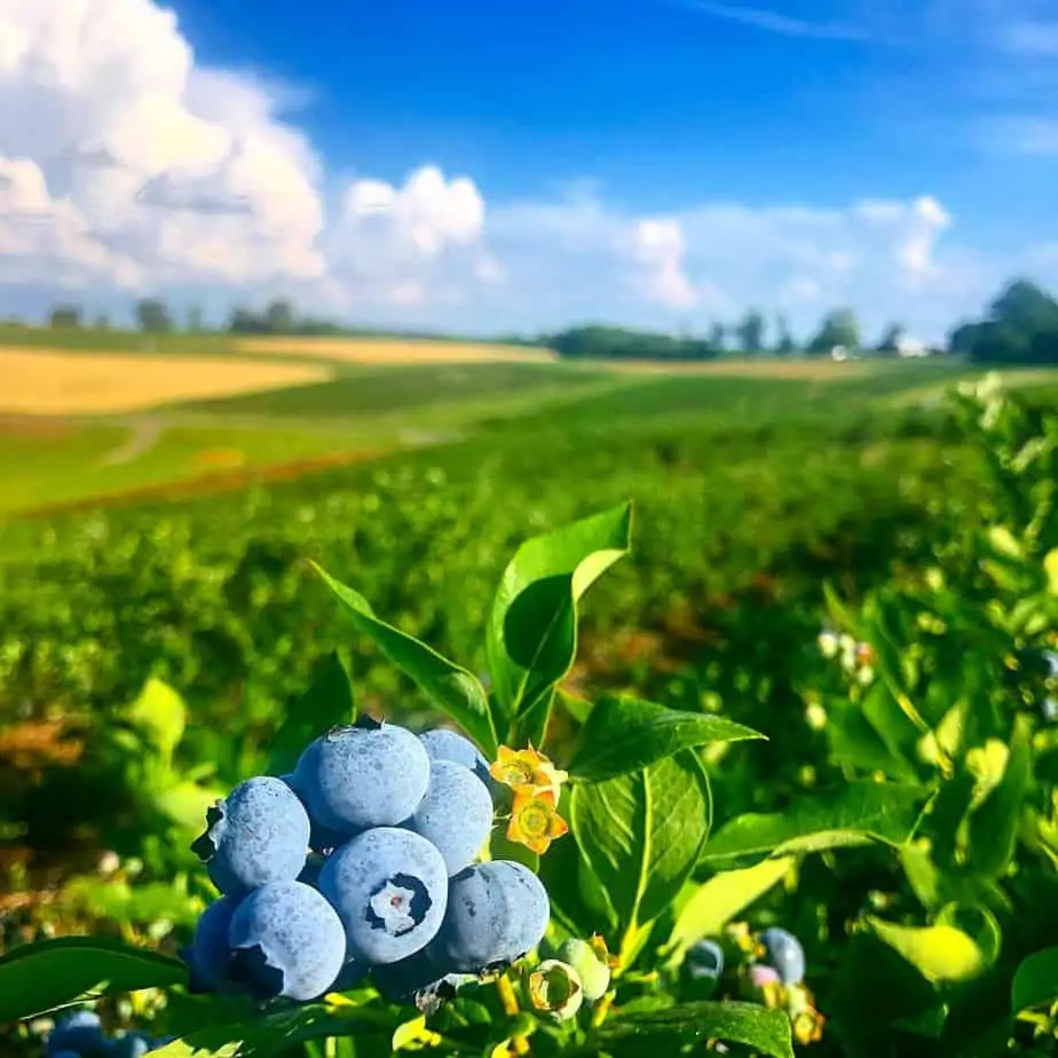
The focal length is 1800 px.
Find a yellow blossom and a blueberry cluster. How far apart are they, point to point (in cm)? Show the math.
Yellow blossom: at (527, 771), depth ≈ 22.3 cm
Blueberry cluster: at (362, 874), depth ≈ 20.8 cm
Offset across the image ≈ 2.1 cm
Depth offset = 22.3 - 20.8 = 1.5 cm
Distance = sqrt(offset across the image^2 + depth offset^2) = sqrt(2.1^2 + 1.5^2) = 2.6 cm
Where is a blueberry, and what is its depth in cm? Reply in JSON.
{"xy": [386, 893], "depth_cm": 20.6}
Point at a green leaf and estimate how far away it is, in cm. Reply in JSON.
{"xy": [547, 612], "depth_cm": 25.4}
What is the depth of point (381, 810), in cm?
21.1
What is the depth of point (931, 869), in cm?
29.8
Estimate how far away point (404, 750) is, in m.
0.212
